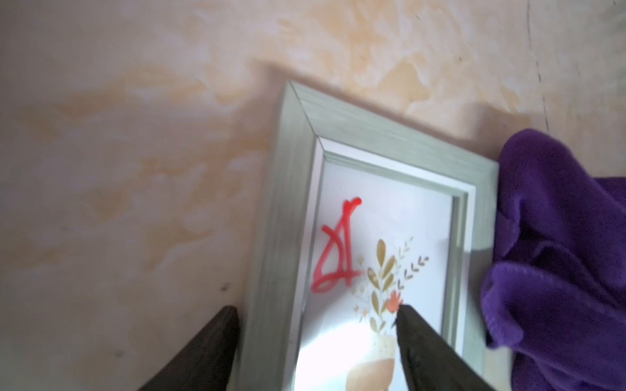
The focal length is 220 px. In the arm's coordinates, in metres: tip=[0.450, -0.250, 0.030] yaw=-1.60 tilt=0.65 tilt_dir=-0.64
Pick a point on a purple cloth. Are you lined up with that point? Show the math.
Purple cloth: pixel (559, 253)
Going straight down, the gripper lands at: (306, 306)
Gap right in the picture ≈ 0.161 m
Gap up in the picture ≈ 0.016 m
Picture right, in the arm's axes = (cos(yaw), sin(yaw)) = (cos(-1.60), sin(-1.60)) = (-0.029, -1.000)
Picture up, in the arm's axes = (-sin(yaw), cos(yaw)) = (1.000, -0.029)
Move = gap right × picture right + gap up × picture up = 0.161 × (-0.029, -1.000) + 0.016 × (1.000, -0.029) = (0.011, -0.161) m
New position = tip + move = (0.450, -0.250) + (0.011, -0.161) = (0.461, -0.411) m
Length of the move = √(0.011² + (-0.161)²) = 0.161 m
Lined up (within 0.02 m)? 0.161 ≥ 0.02, so no
